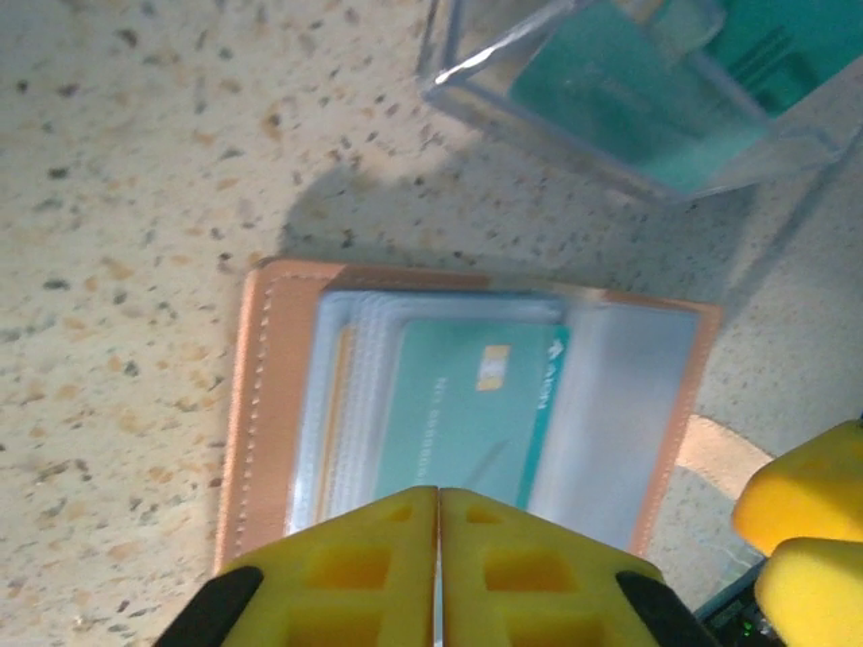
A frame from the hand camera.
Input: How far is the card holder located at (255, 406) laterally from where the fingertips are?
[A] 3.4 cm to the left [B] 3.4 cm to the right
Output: [A]
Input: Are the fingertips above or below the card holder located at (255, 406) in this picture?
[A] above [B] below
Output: [B]
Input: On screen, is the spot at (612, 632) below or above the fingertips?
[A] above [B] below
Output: [B]
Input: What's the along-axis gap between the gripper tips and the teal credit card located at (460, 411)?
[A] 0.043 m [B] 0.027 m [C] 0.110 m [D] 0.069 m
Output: [B]
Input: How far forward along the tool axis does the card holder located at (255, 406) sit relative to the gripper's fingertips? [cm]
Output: 1.2 cm
